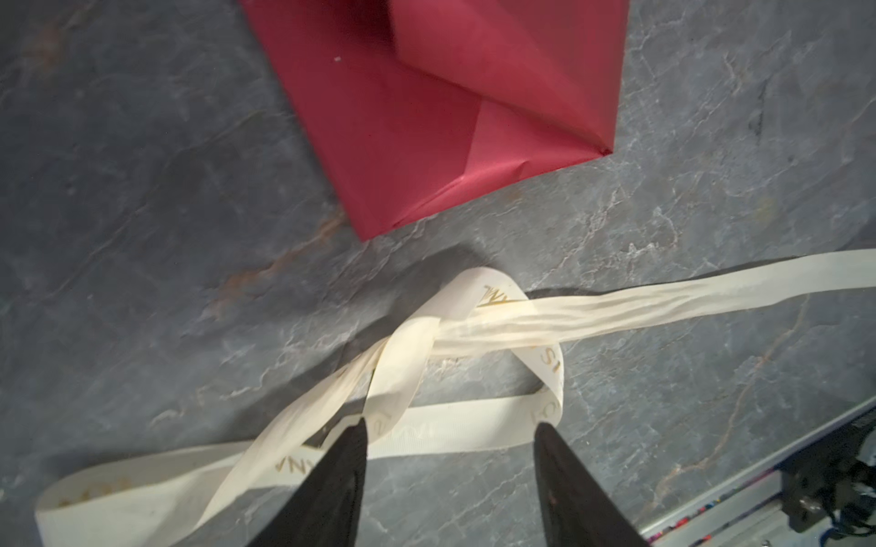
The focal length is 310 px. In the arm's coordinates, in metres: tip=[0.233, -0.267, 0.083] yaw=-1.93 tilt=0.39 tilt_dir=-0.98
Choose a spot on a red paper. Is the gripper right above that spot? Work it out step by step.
Red paper: pixel (418, 145)
Where the gripper would land: (410, 358)
Gap right in the image ~ 0.002 m
Gap up in the image ~ 0.092 m
Image right, in the arm's axes = (cos(yaw), sin(yaw)) = (cos(-1.93), sin(-1.93)) = (-0.352, -0.936)
Image up, in the arm's axes = (-sin(yaw), cos(yaw)) = (0.936, -0.352)
Move = gap right * image right + gap up * image up = 0.002 * (-0.352, -0.936) + 0.092 * (0.936, -0.352) = (0.085, -0.034) m
New position = tip + move = (0.233, -0.267) + (0.085, -0.034) = (0.318, -0.301) m
Length of the move = sqrt(0.085**2 + (-0.034)**2) = 0.092 m
Lined up (within 0.02 m)? 0.092 >= 0.02, so no
